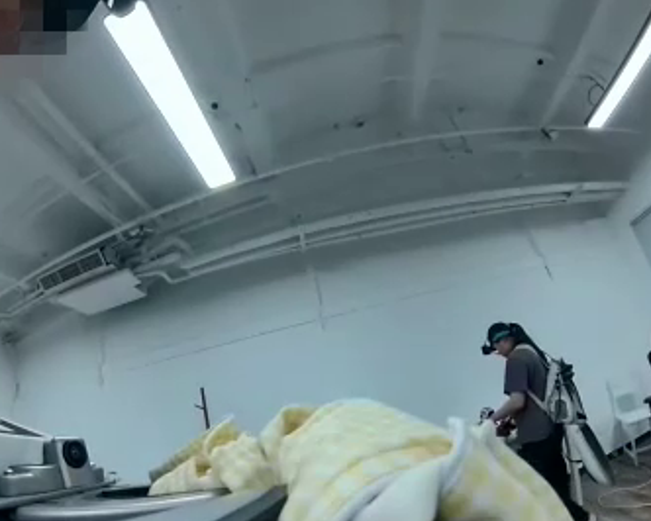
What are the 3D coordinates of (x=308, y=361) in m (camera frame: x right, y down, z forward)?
(-0.146, 0.883, 2.487)

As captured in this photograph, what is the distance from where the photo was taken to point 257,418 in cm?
226.9

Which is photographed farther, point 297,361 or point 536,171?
point 536,171

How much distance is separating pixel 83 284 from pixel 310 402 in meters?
2.410

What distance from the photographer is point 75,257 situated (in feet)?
7.287

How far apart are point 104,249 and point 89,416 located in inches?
72.03

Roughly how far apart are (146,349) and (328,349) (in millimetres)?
1890

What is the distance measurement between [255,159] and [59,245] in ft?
7.189

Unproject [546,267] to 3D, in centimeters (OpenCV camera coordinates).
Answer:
(231.2, -3.5, 276.4)

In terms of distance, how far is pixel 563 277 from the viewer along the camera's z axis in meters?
2.698

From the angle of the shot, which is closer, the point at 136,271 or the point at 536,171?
the point at 136,271

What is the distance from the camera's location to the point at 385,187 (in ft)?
10.305

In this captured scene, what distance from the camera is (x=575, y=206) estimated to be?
123.01 inches

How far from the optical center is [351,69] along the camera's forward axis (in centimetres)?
235.4

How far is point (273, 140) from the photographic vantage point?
2.752m

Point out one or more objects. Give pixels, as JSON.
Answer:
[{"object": "garment", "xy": [363, 486]}]

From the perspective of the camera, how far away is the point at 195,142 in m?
1.583
